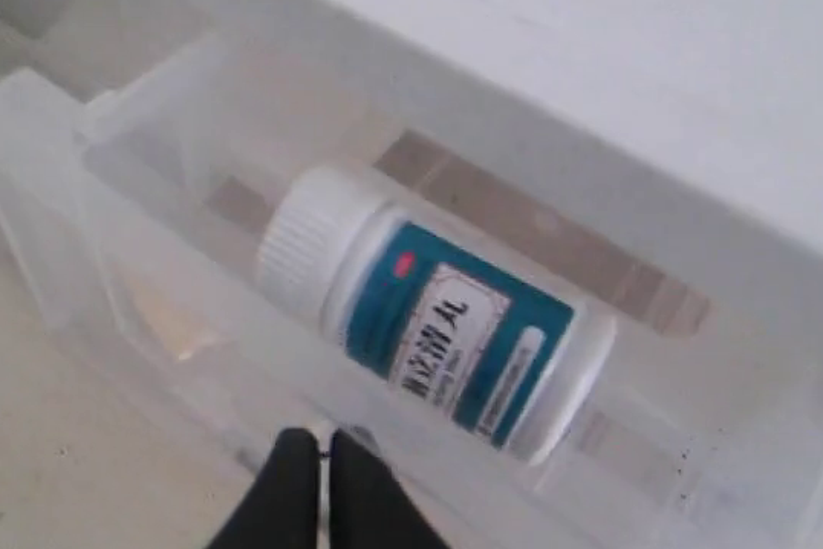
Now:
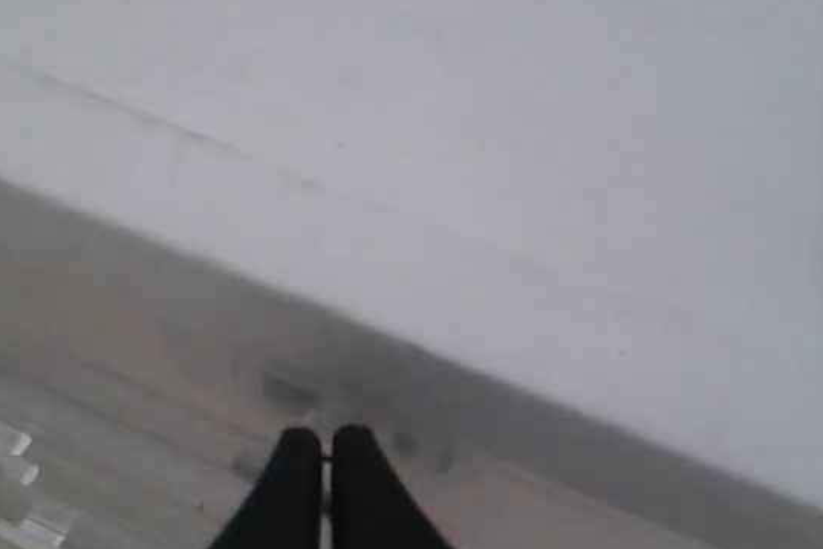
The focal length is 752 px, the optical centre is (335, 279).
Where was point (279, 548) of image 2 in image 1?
on the gripper
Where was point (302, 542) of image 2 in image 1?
on the gripper
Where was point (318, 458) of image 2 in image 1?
on the gripper
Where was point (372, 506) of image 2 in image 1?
on the gripper
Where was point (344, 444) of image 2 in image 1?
on the gripper
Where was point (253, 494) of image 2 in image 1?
on the gripper
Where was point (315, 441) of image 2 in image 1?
on the gripper
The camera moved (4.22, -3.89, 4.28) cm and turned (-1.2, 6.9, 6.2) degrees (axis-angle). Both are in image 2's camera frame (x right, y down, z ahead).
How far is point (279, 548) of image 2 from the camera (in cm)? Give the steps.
In image 1: it moves with the camera, so can't triangulate
Depth ~ 8.1 cm
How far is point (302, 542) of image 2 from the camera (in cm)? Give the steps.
In image 1: it moves with the camera, so can't triangulate
Depth ~ 8.2 cm
